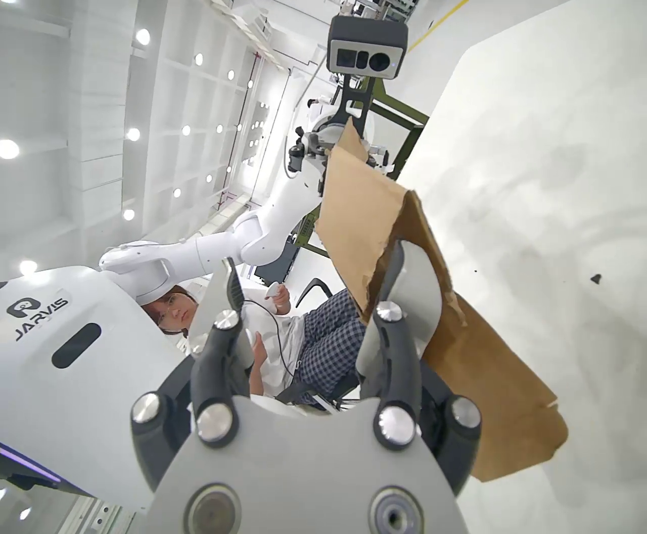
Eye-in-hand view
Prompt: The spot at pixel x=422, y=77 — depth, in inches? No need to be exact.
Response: Approximately 83 inches.

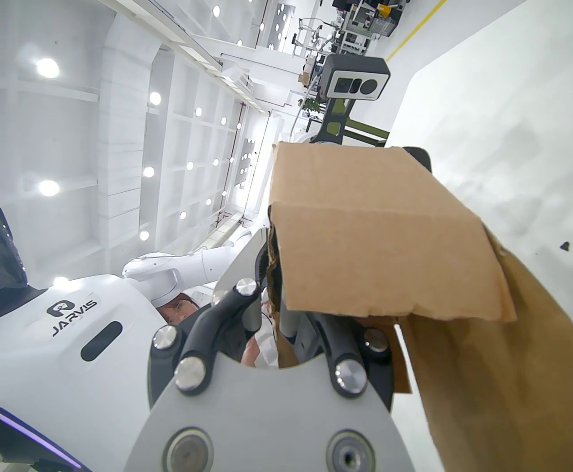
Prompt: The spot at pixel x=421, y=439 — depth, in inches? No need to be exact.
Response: Approximately 9 inches.

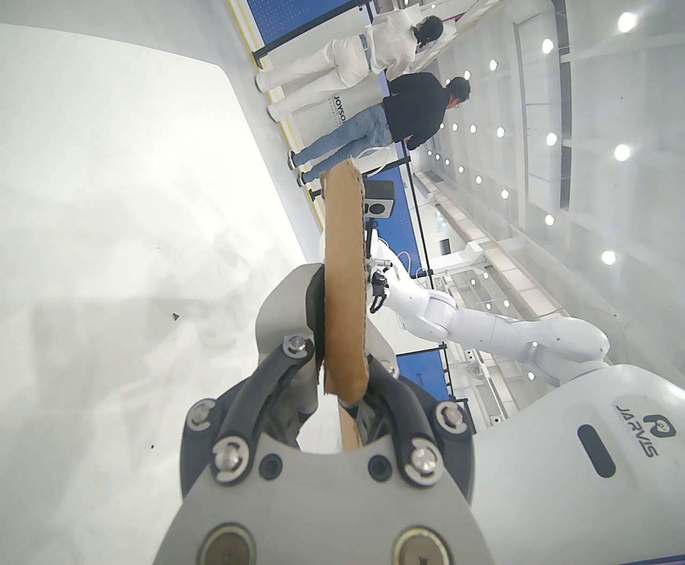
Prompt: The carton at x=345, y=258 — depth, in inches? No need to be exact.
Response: Approximately 4 inches.

